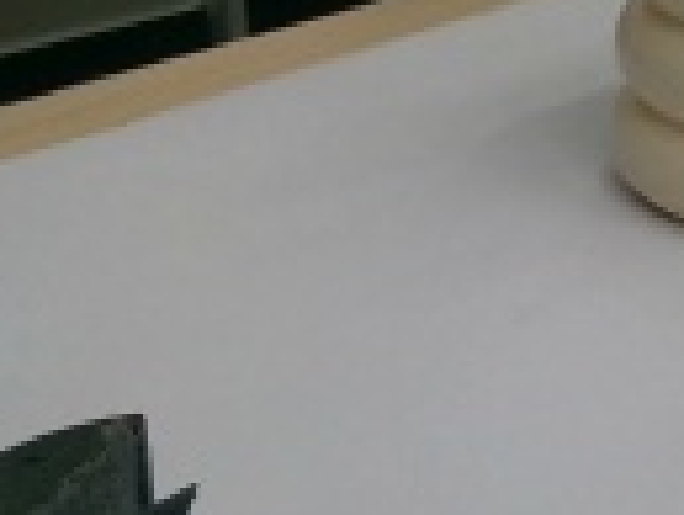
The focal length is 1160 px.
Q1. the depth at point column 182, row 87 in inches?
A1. The estimated depth of point column 182, row 87 from the camera is 22.1 inches.

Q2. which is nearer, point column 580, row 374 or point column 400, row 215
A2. In the depth comparison of point column 580, row 374 and point column 400, row 215, the closer one is point column 580, row 374.

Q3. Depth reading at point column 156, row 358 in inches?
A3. Point column 156, row 358 sits 12.9 inches from the camera.

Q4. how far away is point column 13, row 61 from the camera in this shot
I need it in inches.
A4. The range from the camera to point column 13, row 61 is 76.3 inches.

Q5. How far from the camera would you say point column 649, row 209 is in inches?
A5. The distance between the lens and point column 649, row 209 is 15.4 inches.

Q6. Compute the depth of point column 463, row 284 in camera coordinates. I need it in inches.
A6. The distance between the camera and point column 463, row 284 comes out to 13.9 inches.

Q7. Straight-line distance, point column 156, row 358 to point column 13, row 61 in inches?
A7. The distance from point column 156, row 358 to point column 13, row 61 is 67.0 inches.

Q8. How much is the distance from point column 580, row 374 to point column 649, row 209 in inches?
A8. Measured point to point, point column 580, row 374 and point column 649, row 209 are 4.0 inches apart.

